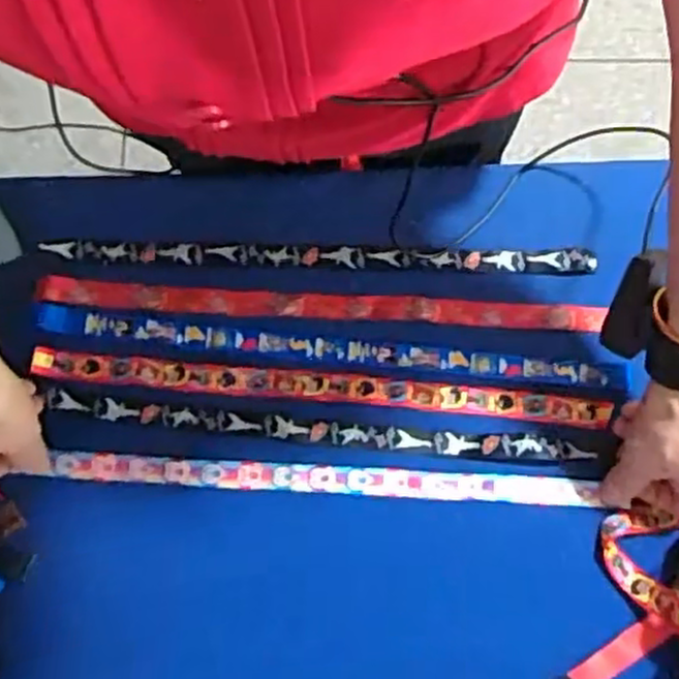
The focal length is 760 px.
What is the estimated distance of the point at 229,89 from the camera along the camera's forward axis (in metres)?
0.261

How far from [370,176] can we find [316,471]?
24.6 centimetres

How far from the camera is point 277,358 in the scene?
0.606m

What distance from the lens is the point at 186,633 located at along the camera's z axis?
2.152 ft

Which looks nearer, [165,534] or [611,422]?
[611,422]

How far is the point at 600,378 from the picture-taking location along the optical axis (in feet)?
1.914

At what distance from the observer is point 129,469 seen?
59.9cm

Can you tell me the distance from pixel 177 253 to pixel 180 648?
1.058 ft

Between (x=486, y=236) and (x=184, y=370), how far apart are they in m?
0.266

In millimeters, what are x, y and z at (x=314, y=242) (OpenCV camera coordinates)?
(-20, -80, 627)

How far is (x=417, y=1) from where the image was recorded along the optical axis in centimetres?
20.4

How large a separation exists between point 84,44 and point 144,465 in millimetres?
415

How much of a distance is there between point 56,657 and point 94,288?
27.8cm

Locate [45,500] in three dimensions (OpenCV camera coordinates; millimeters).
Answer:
(-226, 124, 616)

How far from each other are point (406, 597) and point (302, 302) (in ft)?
0.970

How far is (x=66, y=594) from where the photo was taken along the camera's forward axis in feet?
2.006

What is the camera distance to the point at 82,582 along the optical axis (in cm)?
62.2

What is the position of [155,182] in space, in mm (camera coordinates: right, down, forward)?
(-152, -132, 640)

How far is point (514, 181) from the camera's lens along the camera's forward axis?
0.623 meters

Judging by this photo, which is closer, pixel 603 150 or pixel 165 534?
pixel 603 150

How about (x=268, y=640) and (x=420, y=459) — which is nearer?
(x=420, y=459)
